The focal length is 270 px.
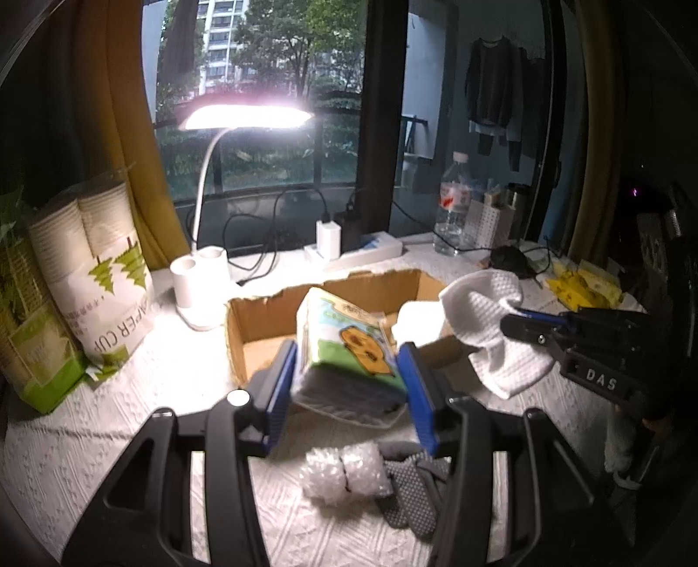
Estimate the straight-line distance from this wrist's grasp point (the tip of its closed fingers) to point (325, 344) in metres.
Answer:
0.035

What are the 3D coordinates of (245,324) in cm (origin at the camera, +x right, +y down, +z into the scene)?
(-11.9, 5.0, 29.7)

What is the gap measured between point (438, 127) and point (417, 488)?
2.438 meters

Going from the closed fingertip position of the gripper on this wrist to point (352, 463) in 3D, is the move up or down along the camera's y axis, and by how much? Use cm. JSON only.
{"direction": "down", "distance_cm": 10.3}

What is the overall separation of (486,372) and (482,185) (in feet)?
1.788

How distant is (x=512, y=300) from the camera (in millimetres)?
192

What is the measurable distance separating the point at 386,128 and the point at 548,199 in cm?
88.9

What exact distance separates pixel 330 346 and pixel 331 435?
17.3 cm

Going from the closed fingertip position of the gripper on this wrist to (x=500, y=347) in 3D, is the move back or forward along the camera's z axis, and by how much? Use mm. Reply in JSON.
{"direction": "forward", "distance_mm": 38}

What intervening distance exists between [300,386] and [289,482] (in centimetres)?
16.4

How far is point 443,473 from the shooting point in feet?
0.536

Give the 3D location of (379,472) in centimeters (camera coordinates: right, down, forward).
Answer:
(2.5, 14.6, 16.6)

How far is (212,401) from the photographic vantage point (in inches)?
9.18

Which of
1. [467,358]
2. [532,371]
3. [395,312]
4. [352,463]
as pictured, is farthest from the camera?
[395,312]

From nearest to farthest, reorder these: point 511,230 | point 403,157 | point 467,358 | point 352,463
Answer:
point 352,463 < point 467,358 < point 511,230 < point 403,157

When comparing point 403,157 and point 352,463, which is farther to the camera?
point 403,157

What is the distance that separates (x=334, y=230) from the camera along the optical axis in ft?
1.430

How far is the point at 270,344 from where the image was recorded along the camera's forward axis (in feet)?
1.017

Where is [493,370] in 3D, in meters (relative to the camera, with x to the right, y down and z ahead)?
(0.107, 0.065, 0.166)

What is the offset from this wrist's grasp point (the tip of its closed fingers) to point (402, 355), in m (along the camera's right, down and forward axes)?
(0.025, -0.002, -0.018)

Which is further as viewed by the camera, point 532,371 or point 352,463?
point 352,463

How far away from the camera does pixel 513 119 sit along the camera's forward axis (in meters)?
1.136

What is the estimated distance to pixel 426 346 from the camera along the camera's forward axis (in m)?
0.243

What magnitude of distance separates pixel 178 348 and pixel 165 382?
0.186ft

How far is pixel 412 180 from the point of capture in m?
2.208

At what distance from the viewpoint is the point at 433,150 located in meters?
2.037

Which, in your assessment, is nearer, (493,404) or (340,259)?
(493,404)
